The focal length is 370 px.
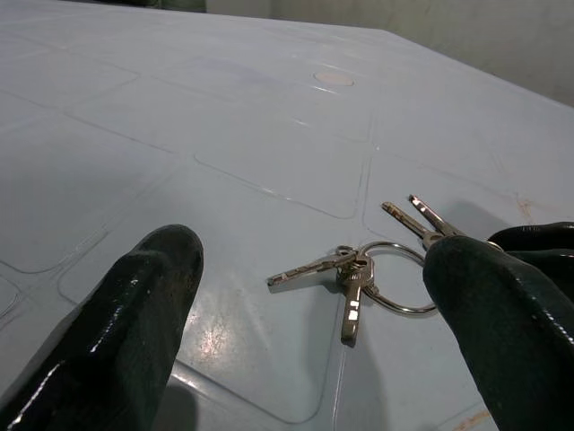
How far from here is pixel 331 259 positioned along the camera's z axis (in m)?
0.16

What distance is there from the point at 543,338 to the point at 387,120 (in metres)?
0.28

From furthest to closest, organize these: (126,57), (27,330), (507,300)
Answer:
(126,57)
(27,330)
(507,300)

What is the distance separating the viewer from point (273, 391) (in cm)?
11.1

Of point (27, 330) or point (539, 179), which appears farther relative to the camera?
point (539, 179)

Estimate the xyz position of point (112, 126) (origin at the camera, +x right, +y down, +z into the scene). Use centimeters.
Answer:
(-11.9, -5.8, 23.9)

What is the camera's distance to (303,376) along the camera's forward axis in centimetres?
11.6

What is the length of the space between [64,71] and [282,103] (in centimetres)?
19.0

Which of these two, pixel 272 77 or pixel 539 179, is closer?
pixel 539 179

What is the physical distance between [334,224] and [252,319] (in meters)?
0.07

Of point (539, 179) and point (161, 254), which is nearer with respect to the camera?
point (161, 254)

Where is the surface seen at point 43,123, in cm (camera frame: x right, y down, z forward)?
(-15.8, -5.7, 22.9)

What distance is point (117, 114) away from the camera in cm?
25.5

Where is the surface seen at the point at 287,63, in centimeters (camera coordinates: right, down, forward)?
(-0.7, -18.3, 44.4)

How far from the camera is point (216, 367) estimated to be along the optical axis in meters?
0.11

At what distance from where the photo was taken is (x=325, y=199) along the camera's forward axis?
0.20 m

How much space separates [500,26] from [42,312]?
103.0cm

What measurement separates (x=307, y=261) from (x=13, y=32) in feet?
1.43

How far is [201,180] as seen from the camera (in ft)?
0.65

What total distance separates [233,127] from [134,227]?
126 millimetres

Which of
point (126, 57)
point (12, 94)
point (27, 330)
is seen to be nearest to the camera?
point (27, 330)

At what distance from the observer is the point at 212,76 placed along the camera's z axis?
1.168ft

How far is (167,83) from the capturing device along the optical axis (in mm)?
323
